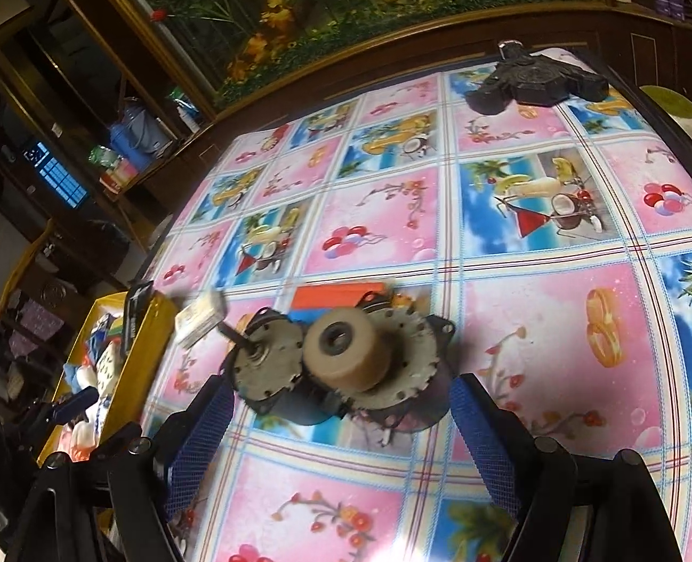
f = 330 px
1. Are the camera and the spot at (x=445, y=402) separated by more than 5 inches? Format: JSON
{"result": true}
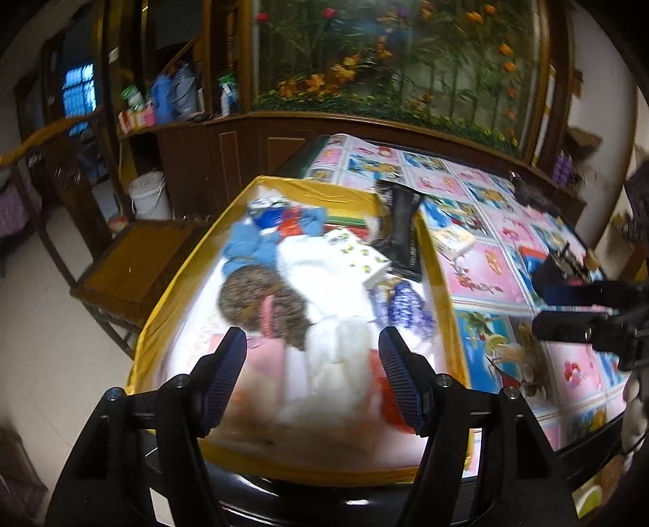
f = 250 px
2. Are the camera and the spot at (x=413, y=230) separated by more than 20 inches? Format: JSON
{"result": false}
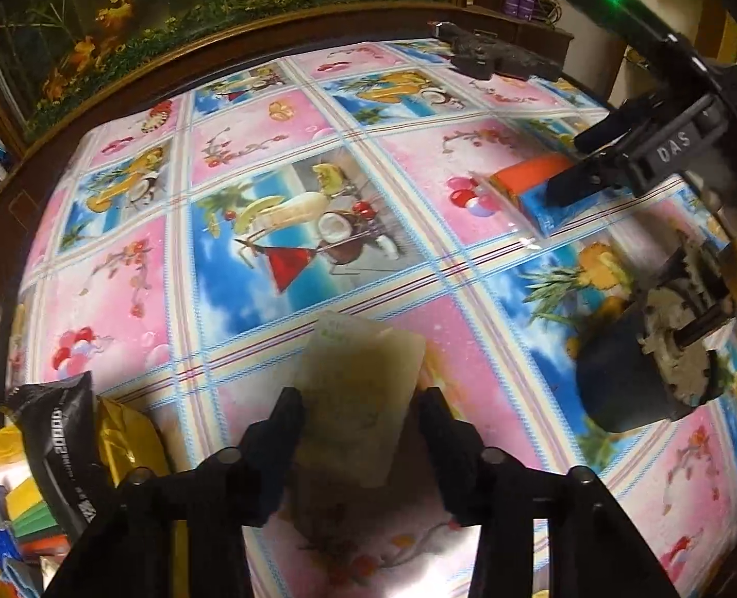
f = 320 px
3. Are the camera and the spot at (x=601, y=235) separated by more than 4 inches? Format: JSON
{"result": true}
